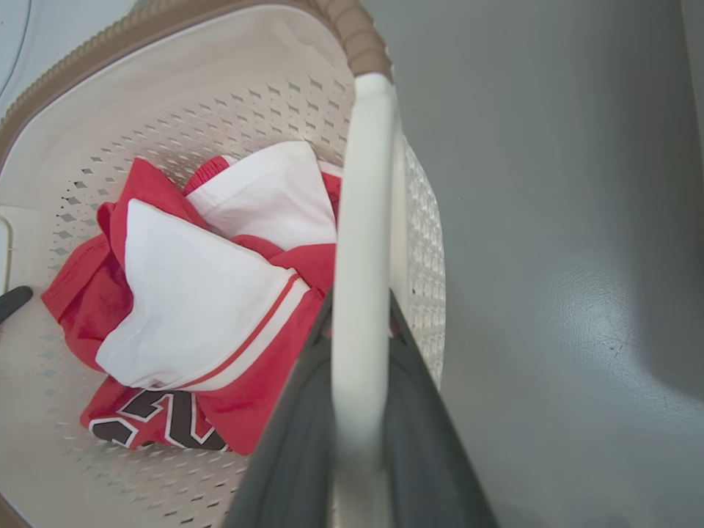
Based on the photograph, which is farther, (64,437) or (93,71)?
(64,437)

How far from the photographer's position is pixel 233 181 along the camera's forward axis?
0.202m

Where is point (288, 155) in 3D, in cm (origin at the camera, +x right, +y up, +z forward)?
(-3.3, 5.8, 19.1)

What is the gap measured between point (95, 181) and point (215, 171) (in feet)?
0.267

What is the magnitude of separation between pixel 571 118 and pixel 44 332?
1.160ft

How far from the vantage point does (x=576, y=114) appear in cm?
19.2

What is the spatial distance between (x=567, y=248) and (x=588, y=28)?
126mm

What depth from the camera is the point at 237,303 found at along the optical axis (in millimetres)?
199

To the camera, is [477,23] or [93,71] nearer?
[93,71]

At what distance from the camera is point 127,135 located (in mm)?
195

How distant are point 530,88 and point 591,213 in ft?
0.255

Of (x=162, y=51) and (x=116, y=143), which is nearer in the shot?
(x=162, y=51)

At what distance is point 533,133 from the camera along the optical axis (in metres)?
0.197

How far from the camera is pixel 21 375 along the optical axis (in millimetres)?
227

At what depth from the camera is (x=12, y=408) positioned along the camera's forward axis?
0.219 meters

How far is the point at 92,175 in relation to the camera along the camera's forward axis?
218 mm

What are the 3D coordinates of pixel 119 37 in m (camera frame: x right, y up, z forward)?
(-0.091, 0.088, 0.134)

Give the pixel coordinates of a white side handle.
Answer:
(362, 182)
